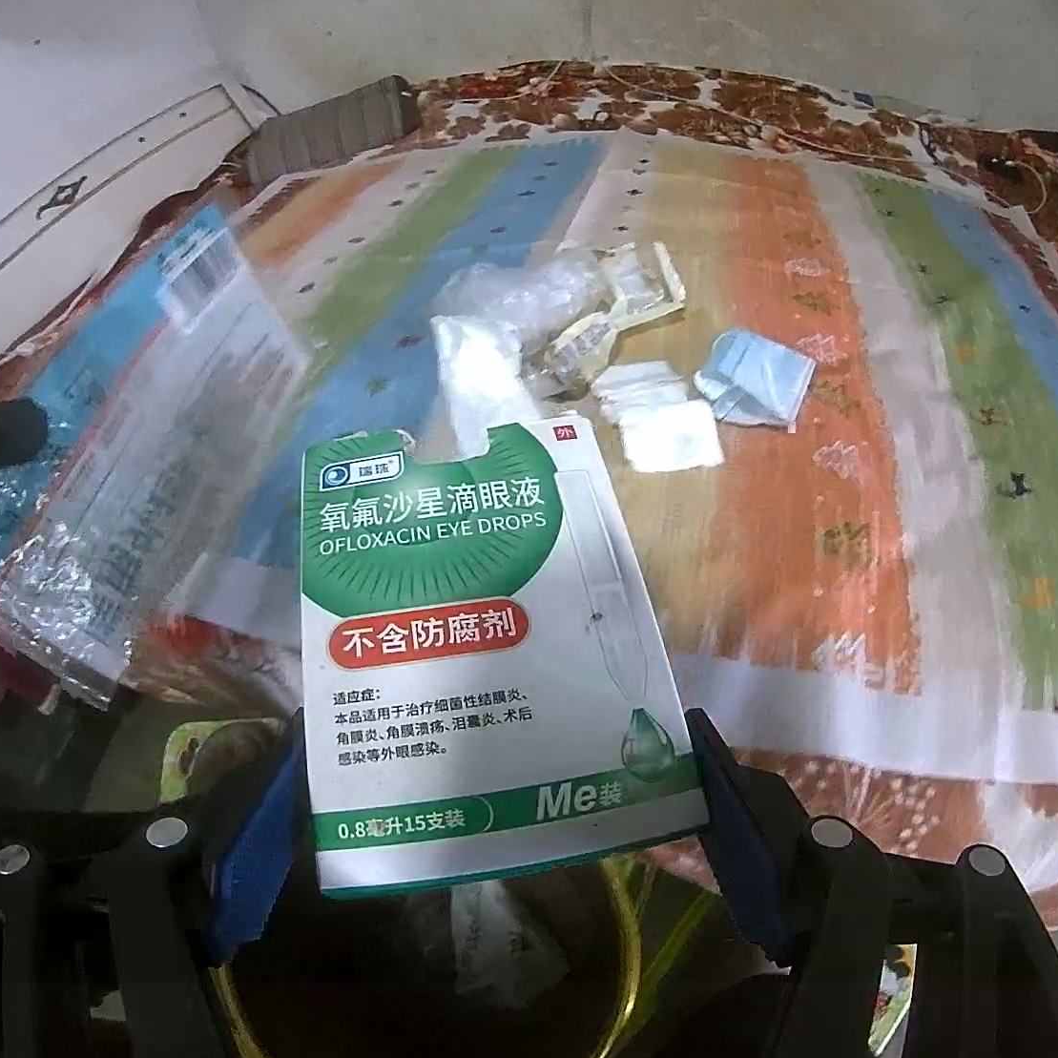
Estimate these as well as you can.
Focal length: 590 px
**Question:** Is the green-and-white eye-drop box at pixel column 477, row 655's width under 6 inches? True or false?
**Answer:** true

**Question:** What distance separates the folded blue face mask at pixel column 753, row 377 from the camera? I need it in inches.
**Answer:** I'd say 13.0 inches.

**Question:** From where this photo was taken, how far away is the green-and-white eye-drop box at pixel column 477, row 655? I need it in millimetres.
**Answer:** Maybe 107 millimetres.

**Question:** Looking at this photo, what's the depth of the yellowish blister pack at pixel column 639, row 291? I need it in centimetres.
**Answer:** The camera is 40.3 centimetres from the yellowish blister pack at pixel column 639, row 291.

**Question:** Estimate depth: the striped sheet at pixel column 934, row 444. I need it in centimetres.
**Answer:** It's 31.8 centimetres away.

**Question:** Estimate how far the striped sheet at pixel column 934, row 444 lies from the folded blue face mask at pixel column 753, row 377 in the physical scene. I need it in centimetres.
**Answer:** I'd say 14.7 centimetres.

